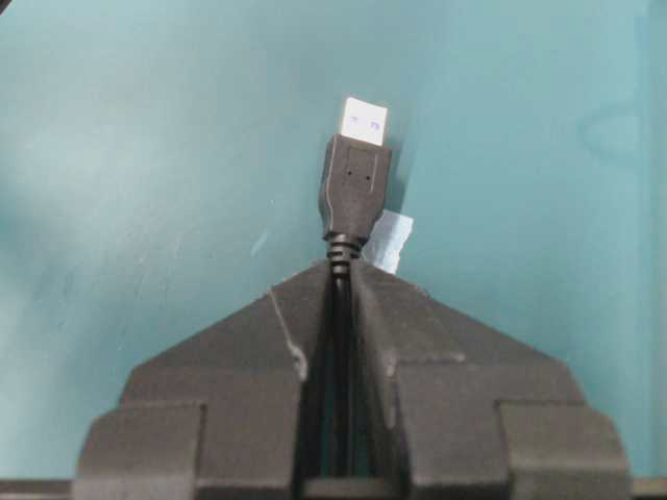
What's the range from the camera to the surface at column 282, row 64? Answer in a sentence. The distance from the camera to the surface at column 282, row 64 is 16.9 cm.
Report the depth value at the surface at column 58, row 113. Answer in a sentence. The photo places the surface at column 58, row 113 at a depth of 15.8 cm.
Estimate the camera's range to the surface at column 652, row 149. Answer in a sentence. The distance from the camera to the surface at column 652, row 149 is 17.3 cm.
Distance of the surface at column 106, row 239 from the lens? Answer in a sentence. The distance from the camera to the surface at column 106, row 239 is 14.9 cm.
How long would a straight line from the surface at column 282, row 64 to the surface at column 355, row 339 be? Answer in a sentence. Between the surface at column 282, row 64 and the surface at column 355, row 339, the distance is 7.4 cm.
What's the straight distance from the surface at column 260, row 272 over to the surface at column 652, row 149? Answer in a sentence. Between the surface at column 260, row 272 and the surface at column 652, row 149, the distance is 10.5 cm.
Please tell me whether the surface at column 262, row 130 or the surface at column 355, row 339 is farther from the camera. Answer in a sentence. Of the two, the surface at column 262, row 130 and the surface at column 355, row 339, the farther is the surface at column 262, row 130.
Calculate the distance from the surface at column 106, row 239 to the surface at column 262, row 130. Answer in a sentence. The direct distance between the surface at column 106, row 239 and the surface at column 262, row 130 works out to 4.4 cm.
